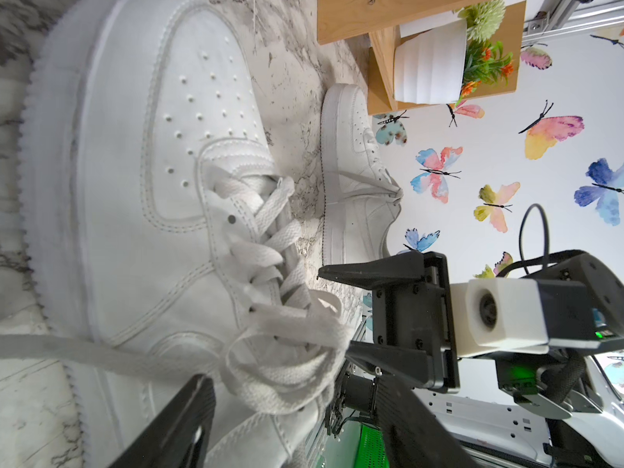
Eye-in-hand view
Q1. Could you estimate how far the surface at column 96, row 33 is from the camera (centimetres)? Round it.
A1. The depth is 9 centimetres.

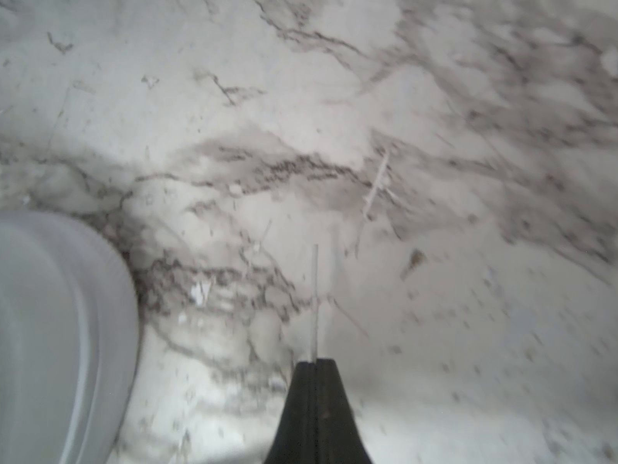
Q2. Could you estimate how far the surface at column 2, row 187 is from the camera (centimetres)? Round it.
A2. The depth is 12 centimetres.

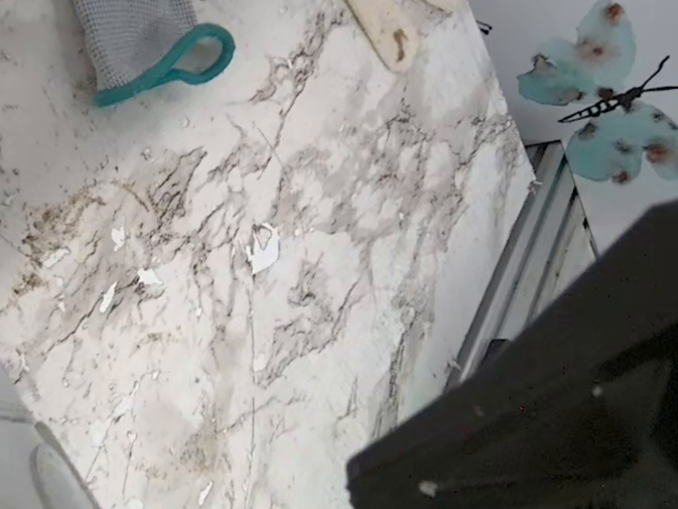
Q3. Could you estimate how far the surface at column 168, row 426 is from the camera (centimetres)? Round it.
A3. The depth is 26 centimetres.

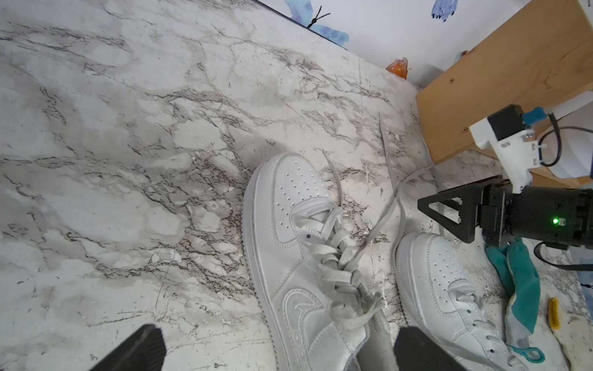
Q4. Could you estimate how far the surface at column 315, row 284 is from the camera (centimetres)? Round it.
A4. The depth is 21 centimetres.

